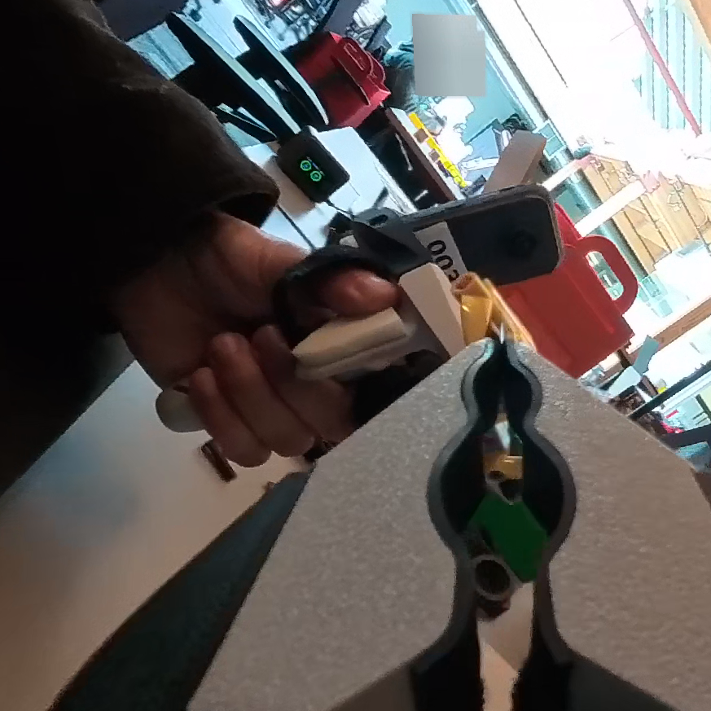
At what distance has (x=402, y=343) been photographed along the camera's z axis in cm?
21.7

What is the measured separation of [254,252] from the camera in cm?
28.6

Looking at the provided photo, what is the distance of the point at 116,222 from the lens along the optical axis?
29.3 cm

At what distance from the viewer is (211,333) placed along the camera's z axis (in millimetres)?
298

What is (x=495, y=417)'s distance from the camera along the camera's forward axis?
0.129 m

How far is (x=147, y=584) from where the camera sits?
0.907 feet

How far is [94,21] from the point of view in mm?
321

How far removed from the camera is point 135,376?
1.202 ft

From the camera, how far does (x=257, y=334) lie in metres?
0.271
